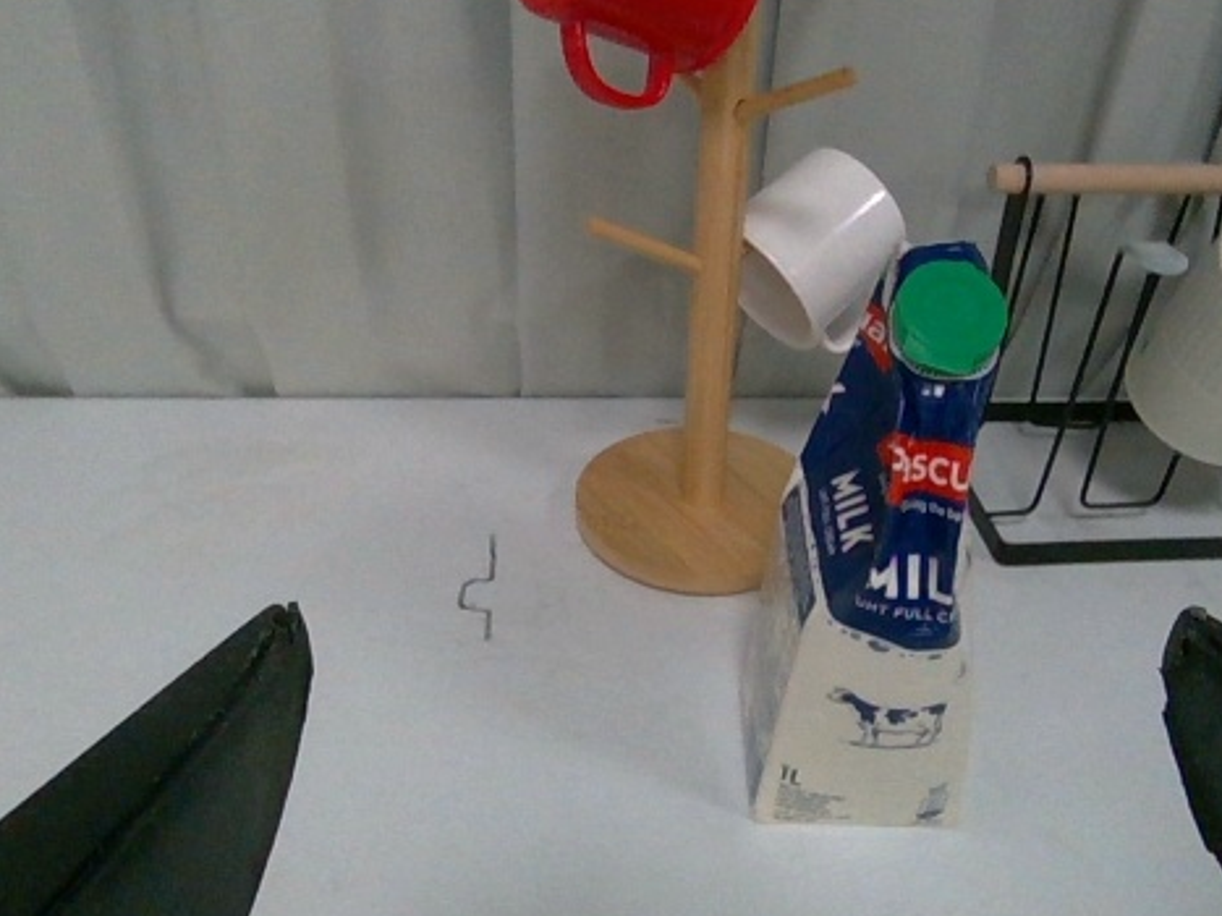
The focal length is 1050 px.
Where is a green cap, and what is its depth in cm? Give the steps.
Location: (951, 307)
Edges: (893, 317), (1006, 317)
Size in the image = 1006 - 893 = 113 px
Real size ≈ 2.9 cm
Distance = focal length · real size / size in the image = 1050 · 2.9 / 113 = 26.9 cm
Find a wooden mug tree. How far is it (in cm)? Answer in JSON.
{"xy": [679, 503], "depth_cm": 51.7}
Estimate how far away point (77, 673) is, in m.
0.433
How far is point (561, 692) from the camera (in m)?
0.430
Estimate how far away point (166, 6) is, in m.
0.475
